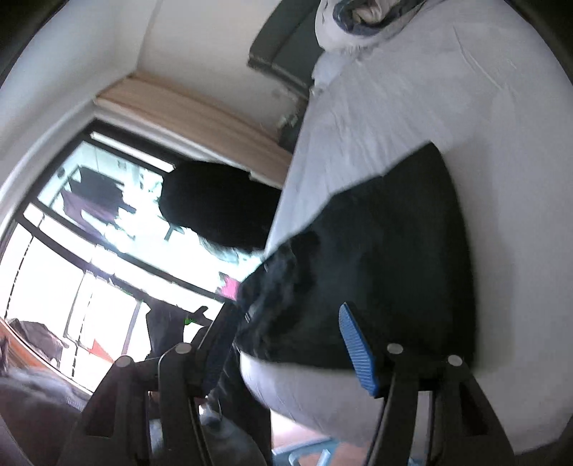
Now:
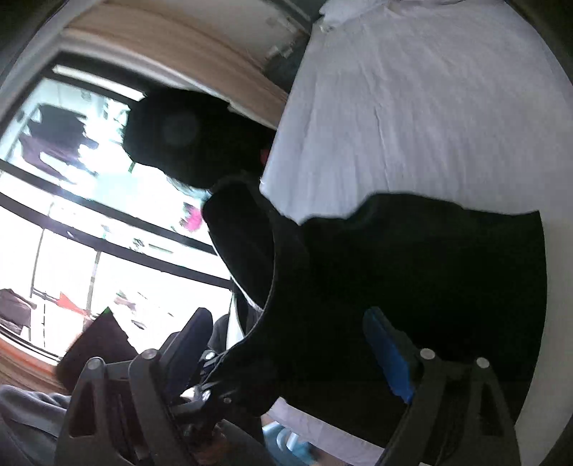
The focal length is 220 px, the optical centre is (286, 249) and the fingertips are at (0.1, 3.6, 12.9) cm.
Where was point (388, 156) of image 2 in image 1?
[344, 173]
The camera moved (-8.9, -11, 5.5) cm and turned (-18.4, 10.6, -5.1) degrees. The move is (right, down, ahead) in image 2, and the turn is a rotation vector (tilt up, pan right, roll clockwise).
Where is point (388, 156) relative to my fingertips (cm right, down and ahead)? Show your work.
Match in image 1: (344, 173)
Lens distortion: too large to triangulate
Depth ≈ 27.2 cm
Right of the camera ≈ 14.7 cm
Down from the camera ≈ -13.3 cm
From the fingertips = (right, down, depth) - fingertips = (14.7, -13.3, 27.2) - (0.1, 3.6, 12.9) = (14.6, -16.9, 14.3) cm
If I closed now, would that point be between the fingertips? no
